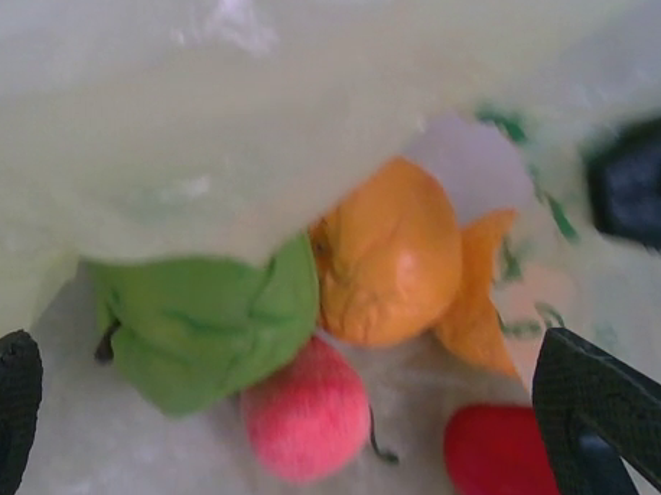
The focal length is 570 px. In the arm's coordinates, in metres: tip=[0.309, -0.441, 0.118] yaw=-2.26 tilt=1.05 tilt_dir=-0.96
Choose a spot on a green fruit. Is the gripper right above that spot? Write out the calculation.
Green fruit: pixel (202, 323)
Going straight down, the gripper lands at: (185, 403)
Gap right in the picture ≈ -0.001 m
Gap up in the picture ≈ 0.016 m
Picture right, in the arm's axes = (cos(yaw), sin(yaw)) = (cos(-2.26), sin(-2.26)) = (-0.636, -0.772)
Picture up, in the arm's axes = (-sin(yaw), cos(yaw)) = (0.772, -0.636)
Move = gap right × picture right + gap up × picture up = -0.001 × (-0.636, -0.772) + 0.016 × (0.772, -0.636) = (0.013, -0.009) m
Goal = tip + move = (0.309, -0.441) + (0.013, -0.009) = (0.322, -0.450) m
Distance to move = √(0.013² + (-0.009)²) = 0.016 m
Lined up (within 0.02 m)? 0.016 < 0.02, so yes
